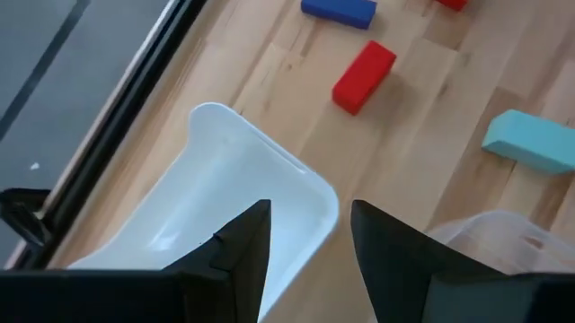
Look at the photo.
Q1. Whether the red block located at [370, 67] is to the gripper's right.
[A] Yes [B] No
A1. A

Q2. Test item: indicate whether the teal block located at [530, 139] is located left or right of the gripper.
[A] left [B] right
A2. B

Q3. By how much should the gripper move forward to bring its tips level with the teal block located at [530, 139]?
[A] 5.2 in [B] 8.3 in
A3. A

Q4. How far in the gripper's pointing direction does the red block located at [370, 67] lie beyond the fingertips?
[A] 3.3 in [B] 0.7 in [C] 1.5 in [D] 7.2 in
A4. D

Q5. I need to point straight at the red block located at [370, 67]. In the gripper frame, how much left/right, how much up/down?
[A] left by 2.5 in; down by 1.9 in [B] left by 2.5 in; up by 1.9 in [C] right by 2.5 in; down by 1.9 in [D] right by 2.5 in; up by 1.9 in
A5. D

